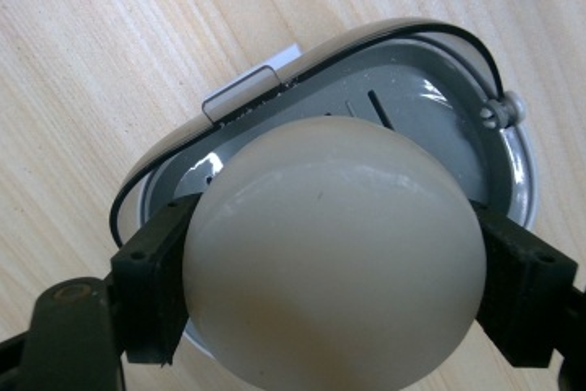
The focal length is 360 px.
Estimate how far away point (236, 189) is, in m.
0.07
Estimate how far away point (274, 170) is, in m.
0.07
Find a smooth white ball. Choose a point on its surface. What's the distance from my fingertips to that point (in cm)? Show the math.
Where the fingertips would meet: pixel (318, 215), depth ≈ 11.2 cm
Smooth white ball: pixel (336, 256), depth ≈ 6.9 cm
Forward = object depth − fingertip depth = 6.9 − 11.2 = -4.3 cm
Right of the fingertips ≈ 0.0 cm
Down from the fingertips ≈ 0.5 cm
Straight-line distance = √(forward² + right² + down²) = √((-4.3)² + 0.0² + 0.5²) = 4.3 cm
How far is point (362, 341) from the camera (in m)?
0.07
